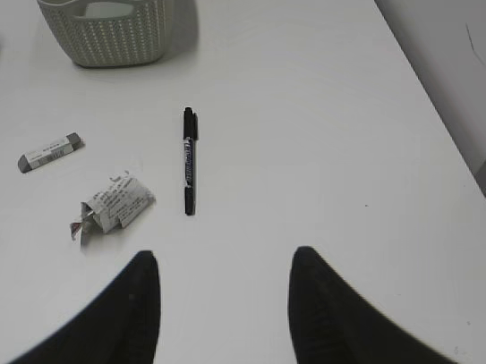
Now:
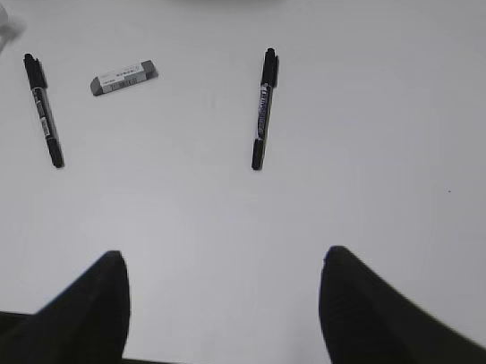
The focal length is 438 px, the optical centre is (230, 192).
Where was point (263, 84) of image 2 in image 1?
[185, 138]
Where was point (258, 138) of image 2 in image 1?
[187, 185]
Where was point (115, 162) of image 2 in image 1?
[50, 231]
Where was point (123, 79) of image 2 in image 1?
[50, 153]
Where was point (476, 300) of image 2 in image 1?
[408, 297]
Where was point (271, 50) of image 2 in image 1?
[188, 109]
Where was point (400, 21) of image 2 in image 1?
[297, 70]
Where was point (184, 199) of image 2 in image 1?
[123, 255]
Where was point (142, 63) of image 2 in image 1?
[68, 136]
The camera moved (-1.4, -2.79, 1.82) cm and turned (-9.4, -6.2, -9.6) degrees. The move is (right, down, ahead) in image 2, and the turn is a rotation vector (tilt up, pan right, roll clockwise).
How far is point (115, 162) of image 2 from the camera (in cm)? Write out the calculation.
Same point in image 1: (50, 231)
Lens distortion: small
Without the rotation = (50, 231) rotated by (9.4, 6.2, 9.6) degrees = (105, 133)
Shift in y = 133 - 162 = -29 px
Pixels from centre = 133 - 192 = -59 px
Depth = (focal length × move down - pixels from centre × move ahead) / shift = (438 × (-2.79) - (-59) × 1.82) / (-29) = (-1222.02 - (-107.38)) / (-29) = -1114.64 / (-29) = 38.4 cm
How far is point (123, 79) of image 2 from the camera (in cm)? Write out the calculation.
Same point in image 1: (50, 153)
Lens distortion: small
Without the rotation = (50, 153) rotated by (9.4, 6.2, 9.6) degrees = (113, 56)
Shift in y = 56 - 79 = -23 px
Pixels from centre = 56 - 192 = -136 px
Depth = (focal length × move down - pixels from centre × move ahead) / shift = (438 × (-2.79) - (-136) × 1.82) / (-23) = (-1222.02 - (-247.52)) / (-23) = -974.5 / (-23) = 42.4 cm
